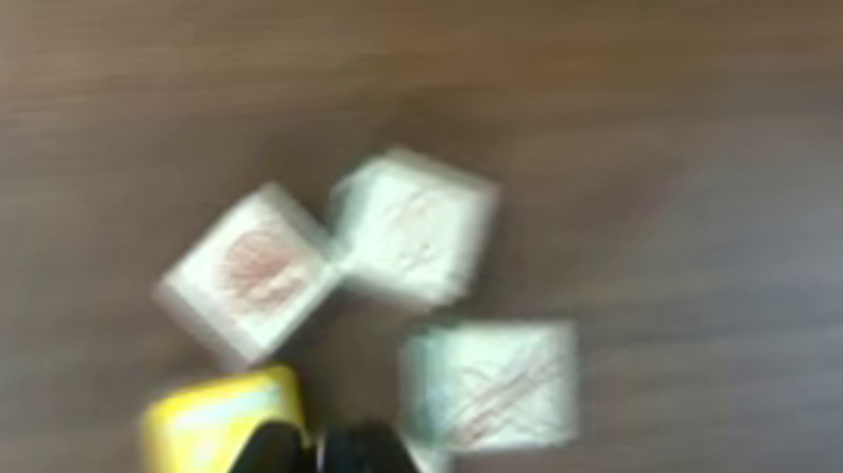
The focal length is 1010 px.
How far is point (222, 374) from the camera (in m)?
0.263
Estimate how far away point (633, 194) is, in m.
0.290
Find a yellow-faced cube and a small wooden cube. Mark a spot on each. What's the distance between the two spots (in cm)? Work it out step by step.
Yellow-faced cube: pixel (200, 421), depth: about 23.1 cm
Small wooden cube: pixel (244, 287), depth: about 23.8 cm
Offset across the image: about 3.1 cm
Depth offset = 23.8 - 23.1 = 0.7 cm
Distance = sqrt(offset across the image^2 + depth offset^2) = sqrt(3.1^2 + 0.7^2) = 3.2 cm
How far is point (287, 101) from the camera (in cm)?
27.7
